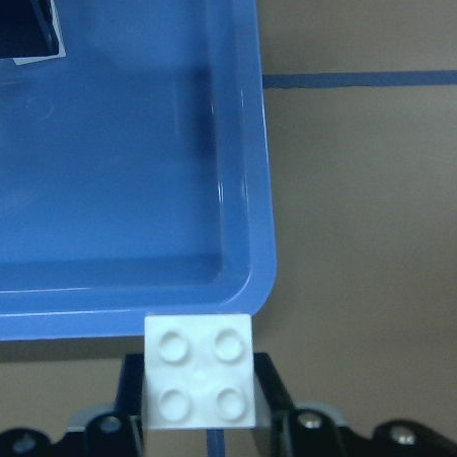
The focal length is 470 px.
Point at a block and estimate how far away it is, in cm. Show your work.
Pixel: (198, 355)
Opposite edges: (197, 316), (199, 428)
Apparent size = sqrt((199 - 197)^2 + (428 - 316)^2) = 112 px
Real size ≈ 3.2 cm
Distance = focal length * real size / apparent size = 470 * 3.2 / 112 = 13.4 cm
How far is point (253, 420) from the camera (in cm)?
13.6
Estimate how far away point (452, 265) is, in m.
0.28
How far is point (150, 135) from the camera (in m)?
0.29
